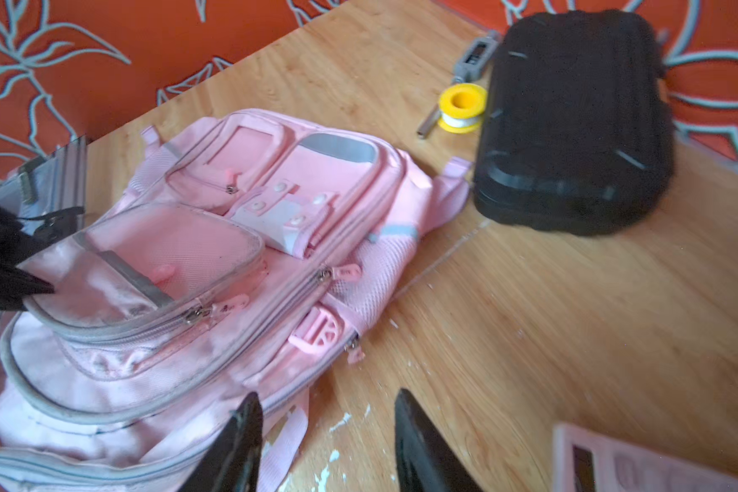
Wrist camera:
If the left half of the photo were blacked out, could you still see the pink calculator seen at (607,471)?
yes
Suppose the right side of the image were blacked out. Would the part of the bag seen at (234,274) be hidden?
no
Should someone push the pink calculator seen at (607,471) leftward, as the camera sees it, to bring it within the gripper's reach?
yes
